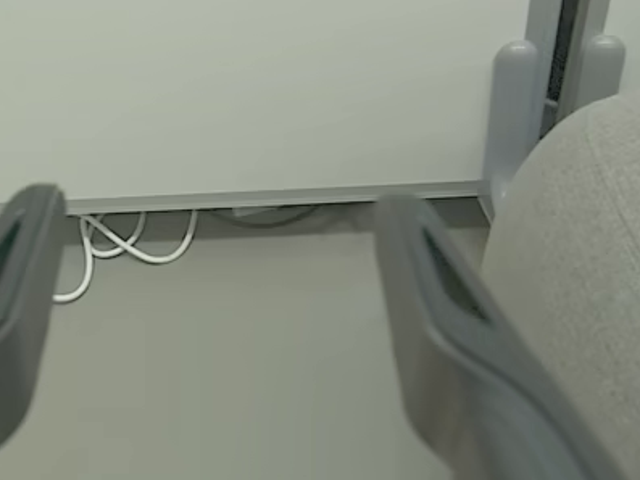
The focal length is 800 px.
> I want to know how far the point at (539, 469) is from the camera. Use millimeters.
Approx. 71 mm.
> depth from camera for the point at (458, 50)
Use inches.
Approx. 30.0 in.
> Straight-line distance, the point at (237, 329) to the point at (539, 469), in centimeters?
Approx. 74.4 cm.
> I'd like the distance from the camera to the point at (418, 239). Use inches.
Approx. 3.8 in.
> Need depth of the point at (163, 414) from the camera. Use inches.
Approx. 28.5 in.
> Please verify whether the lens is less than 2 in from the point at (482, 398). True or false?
False.
